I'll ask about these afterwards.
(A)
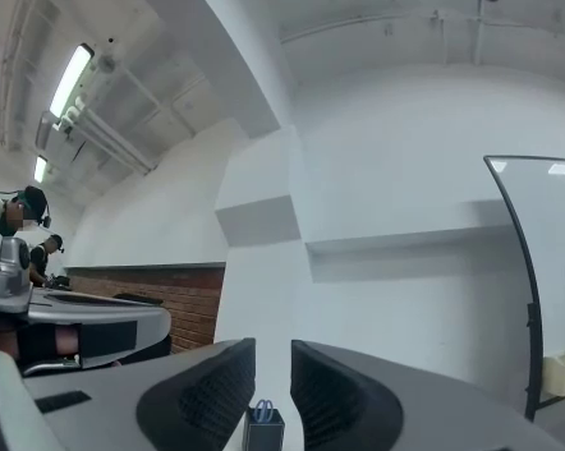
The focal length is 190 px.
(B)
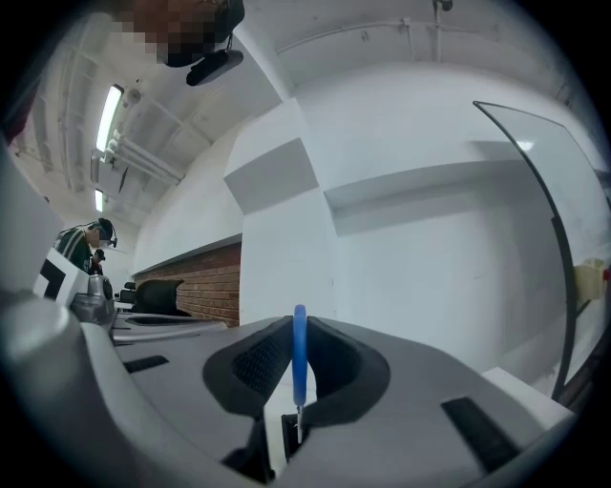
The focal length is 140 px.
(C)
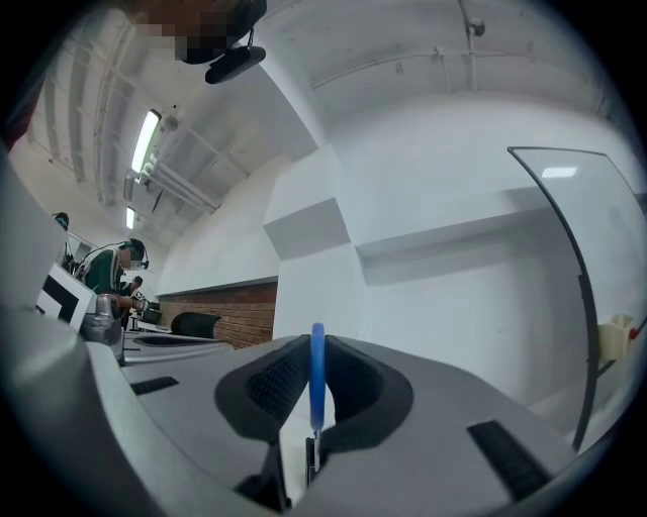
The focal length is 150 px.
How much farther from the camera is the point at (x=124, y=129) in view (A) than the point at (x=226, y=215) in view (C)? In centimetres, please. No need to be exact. 37 centimetres
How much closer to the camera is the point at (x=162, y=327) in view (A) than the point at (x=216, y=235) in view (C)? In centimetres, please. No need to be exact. 155 centimetres
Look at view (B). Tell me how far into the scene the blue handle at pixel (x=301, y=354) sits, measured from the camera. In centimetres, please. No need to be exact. Around 9 centimetres
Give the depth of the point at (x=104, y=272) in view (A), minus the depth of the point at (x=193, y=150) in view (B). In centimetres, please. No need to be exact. 30 centimetres
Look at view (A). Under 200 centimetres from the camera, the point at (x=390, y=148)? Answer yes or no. Yes
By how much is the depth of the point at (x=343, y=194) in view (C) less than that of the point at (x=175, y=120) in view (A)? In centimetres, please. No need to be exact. 131 centimetres
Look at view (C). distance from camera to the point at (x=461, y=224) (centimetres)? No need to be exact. Around 48 centimetres
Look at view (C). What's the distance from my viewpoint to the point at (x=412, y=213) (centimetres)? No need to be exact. Around 59 centimetres
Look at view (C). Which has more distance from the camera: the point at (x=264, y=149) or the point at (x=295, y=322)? The point at (x=264, y=149)
